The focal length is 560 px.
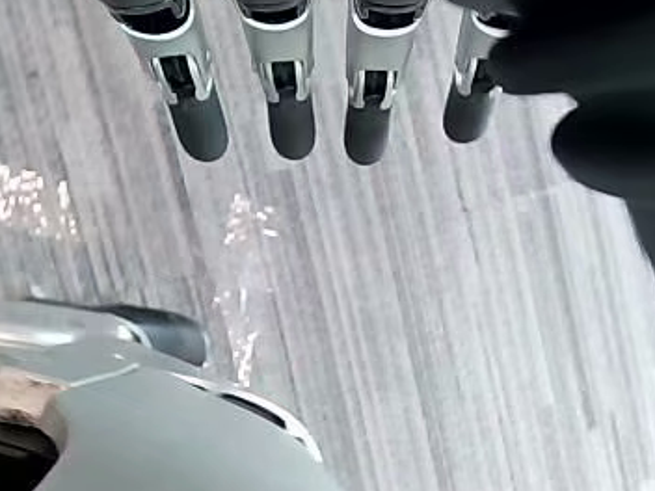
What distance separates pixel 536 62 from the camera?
0.208ft

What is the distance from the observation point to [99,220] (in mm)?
525

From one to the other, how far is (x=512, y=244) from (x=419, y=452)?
0.24m

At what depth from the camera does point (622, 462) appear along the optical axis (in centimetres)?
62.5

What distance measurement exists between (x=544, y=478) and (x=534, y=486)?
0.01 m

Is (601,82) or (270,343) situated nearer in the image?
(601,82)

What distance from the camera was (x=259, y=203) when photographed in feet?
1.82

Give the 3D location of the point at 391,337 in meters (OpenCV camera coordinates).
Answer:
(0.067, 0.096, 0.580)

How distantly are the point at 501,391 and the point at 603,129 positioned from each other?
1.914ft

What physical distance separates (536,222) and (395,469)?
0.30m

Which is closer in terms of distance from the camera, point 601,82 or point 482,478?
point 601,82

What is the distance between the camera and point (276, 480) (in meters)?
0.14

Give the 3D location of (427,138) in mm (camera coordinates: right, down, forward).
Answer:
(105, -112, 587)

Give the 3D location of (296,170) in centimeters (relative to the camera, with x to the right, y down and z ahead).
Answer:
(-3.0, -7.5, 56.3)

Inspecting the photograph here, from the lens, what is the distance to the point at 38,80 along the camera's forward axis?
1.693 feet

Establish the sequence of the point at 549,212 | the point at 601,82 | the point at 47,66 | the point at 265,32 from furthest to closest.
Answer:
the point at 549,212, the point at 47,66, the point at 265,32, the point at 601,82

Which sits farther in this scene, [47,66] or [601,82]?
[47,66]

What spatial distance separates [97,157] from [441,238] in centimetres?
34.6

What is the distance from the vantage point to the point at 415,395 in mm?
584

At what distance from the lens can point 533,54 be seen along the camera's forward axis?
0.06 meters

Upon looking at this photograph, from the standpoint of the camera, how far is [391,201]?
580 mm

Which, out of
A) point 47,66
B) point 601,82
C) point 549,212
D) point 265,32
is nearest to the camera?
point 601,82
